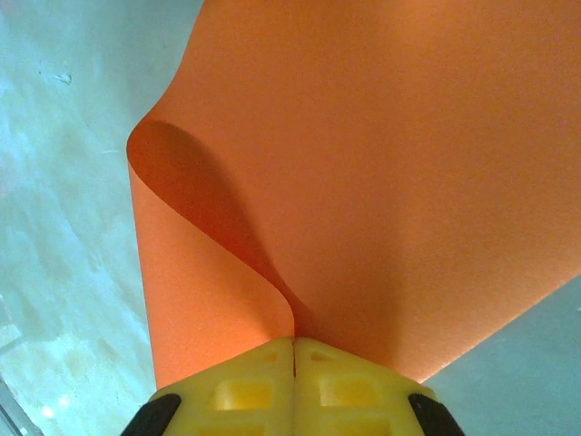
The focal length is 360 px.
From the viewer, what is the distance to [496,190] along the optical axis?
0.065m

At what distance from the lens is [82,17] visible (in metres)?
0.113

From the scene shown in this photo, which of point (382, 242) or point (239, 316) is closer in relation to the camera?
point (382, 242)

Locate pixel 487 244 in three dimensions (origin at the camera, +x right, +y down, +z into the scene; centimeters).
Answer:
(3.7, 0.4, 6.8)

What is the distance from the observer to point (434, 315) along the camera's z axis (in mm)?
74

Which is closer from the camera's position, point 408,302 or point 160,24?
point 408,302

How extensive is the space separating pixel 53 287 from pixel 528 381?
0.171 metres

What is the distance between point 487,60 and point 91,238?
0.134 m

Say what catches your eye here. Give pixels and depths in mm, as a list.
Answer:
- sheet (381, 163): 74 mm

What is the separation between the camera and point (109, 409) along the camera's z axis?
14.8cm

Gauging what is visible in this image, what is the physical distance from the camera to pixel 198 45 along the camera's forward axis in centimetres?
8.8

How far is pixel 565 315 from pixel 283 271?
58mm

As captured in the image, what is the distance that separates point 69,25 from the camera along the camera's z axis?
0.382ft

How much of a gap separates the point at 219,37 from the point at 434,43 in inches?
1.92

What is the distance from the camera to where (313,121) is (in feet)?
0.257

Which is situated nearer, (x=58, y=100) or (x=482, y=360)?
(x=482, y=360)

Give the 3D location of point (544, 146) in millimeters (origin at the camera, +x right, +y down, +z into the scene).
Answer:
(43, -13, 60)

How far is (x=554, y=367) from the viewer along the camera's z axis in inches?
2.65
